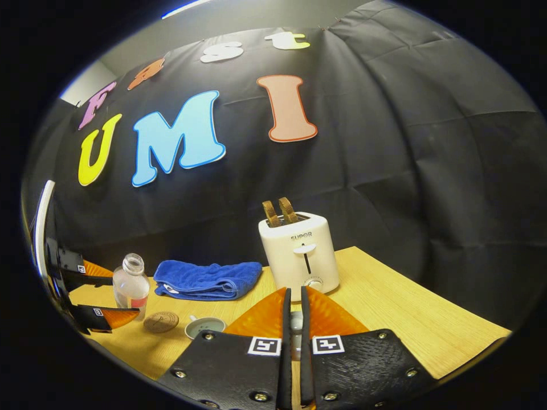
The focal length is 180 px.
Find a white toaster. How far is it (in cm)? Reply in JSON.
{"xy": [296, 242], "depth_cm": 27.9}
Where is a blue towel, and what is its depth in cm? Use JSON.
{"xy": [190, 282], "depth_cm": 38.1}
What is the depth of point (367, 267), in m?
0.369
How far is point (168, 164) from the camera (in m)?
0.439
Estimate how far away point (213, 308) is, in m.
0.292
